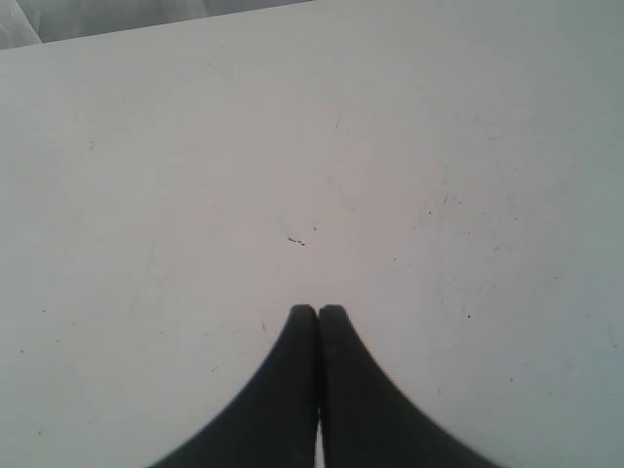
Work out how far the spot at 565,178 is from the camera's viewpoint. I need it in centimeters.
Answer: 31.7 centimeters
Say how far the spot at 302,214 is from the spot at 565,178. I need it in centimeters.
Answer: 17.5 centimeters
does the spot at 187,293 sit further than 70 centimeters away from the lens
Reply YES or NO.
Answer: NO
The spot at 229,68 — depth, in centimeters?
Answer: 53.8 centimeters
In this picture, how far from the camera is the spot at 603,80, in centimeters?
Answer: 40.0 centimeters
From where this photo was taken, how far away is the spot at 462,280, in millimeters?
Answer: 268 millimeters
